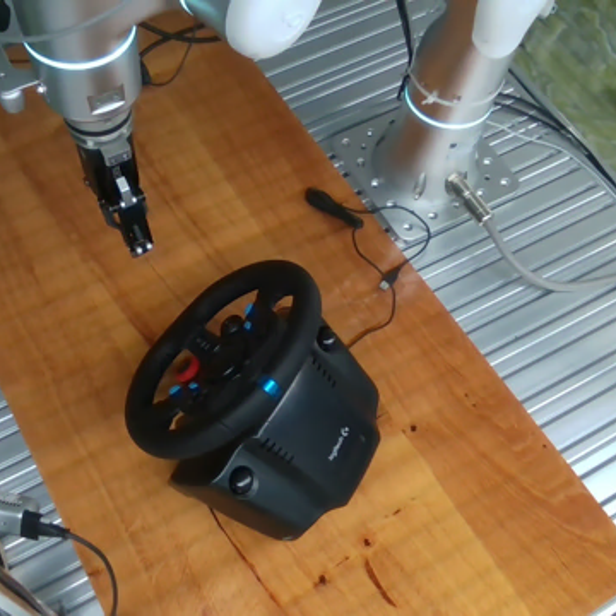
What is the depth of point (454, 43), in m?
0.969
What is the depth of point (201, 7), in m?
0.644
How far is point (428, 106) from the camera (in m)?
1.068
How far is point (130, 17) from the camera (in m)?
0.688
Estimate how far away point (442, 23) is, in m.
0.974
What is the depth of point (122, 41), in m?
0.687
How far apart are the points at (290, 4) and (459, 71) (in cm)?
43.8
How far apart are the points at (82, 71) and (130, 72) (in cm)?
5.4
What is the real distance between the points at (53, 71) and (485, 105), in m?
0.608
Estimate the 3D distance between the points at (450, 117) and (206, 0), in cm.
52.9
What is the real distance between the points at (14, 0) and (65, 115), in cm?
12.3
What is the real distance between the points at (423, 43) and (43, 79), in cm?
53.7
